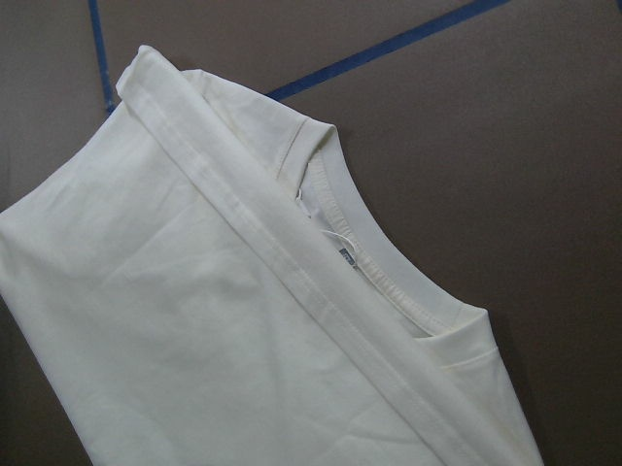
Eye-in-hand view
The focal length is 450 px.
The spot at pixel [252, 177] is how far from the camera? [metres]
0.332 meters
Which one is more in the foreground, the spot at pixel [536, 235] or the spot at pixel [51, 111]?
The spot at pixel [536, 235]
Which of the spot at pixel [588, 307] and the spot at pixel [349, 296] is the camera farther from?
The spot at pixel [349, 296]
Distance, the spot at pixel [362, 83] to the spot at pixel [536, 235]? [metres]
0.156 meters
I'd like the distance from the camera to the spot at pixel [362, 83]. [metres]
0.322 meters
How much is the distance from the spot at pixel [349, 296] to the spot at pixel [51, 111]? [metres]
0.352 meters
Please report the distance between the lens and the spot at pixel [424, 186]. [metres]
0.299 meters
